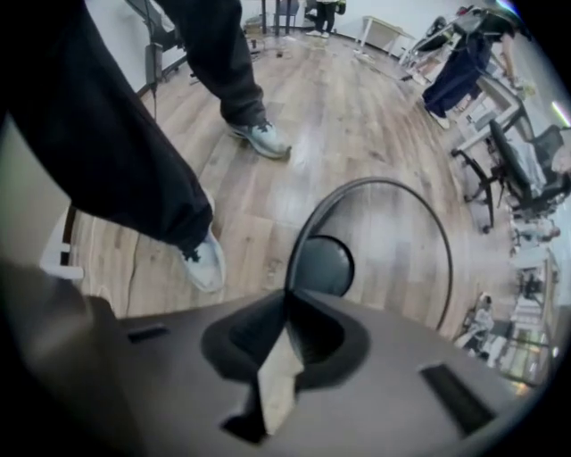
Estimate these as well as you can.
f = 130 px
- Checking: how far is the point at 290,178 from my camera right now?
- around 410 mm
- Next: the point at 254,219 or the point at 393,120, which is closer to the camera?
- the point at 254,219
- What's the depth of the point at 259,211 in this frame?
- around 381 mm
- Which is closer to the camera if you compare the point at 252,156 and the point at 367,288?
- the point at 367,288
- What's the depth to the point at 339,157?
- around 441 mm
